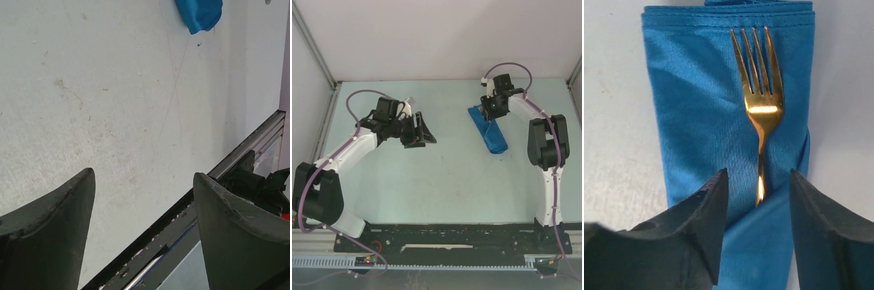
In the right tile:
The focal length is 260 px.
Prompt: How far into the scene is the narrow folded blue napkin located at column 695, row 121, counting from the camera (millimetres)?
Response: 159 millimetres.

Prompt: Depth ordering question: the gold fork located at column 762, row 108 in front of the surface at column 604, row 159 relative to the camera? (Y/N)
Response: Y.

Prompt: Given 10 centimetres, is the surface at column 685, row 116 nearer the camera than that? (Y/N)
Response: N.

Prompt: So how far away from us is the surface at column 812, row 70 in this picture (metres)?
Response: It's about 0.15 metres away.

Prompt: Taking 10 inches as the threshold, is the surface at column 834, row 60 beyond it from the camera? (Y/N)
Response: N.

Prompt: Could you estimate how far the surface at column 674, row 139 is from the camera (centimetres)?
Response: Around 16 centimetres.

